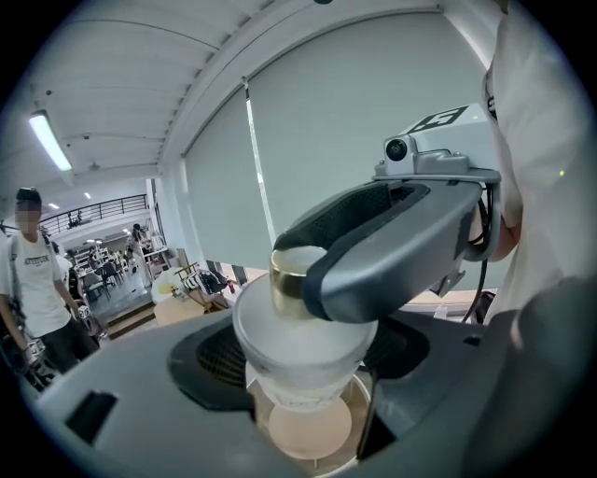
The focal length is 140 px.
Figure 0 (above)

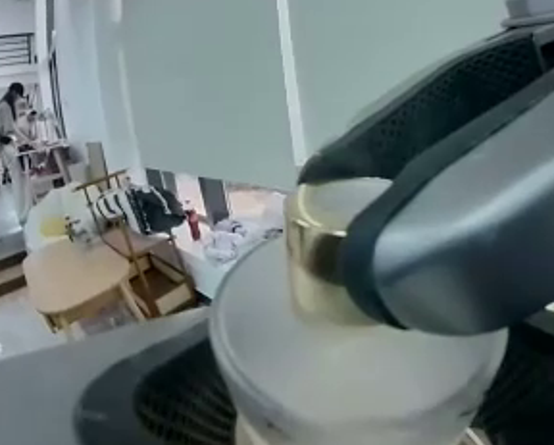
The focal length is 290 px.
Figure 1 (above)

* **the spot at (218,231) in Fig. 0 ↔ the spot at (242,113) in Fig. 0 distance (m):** 1.3
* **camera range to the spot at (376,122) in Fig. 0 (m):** 0.6
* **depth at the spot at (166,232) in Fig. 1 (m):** 1.6
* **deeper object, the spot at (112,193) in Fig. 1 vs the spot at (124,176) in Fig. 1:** spot at (124,176) in Fig. 1
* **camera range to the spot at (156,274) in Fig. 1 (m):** 2.2
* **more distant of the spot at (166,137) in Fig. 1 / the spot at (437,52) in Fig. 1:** spot at (166,137) in Fig. 1
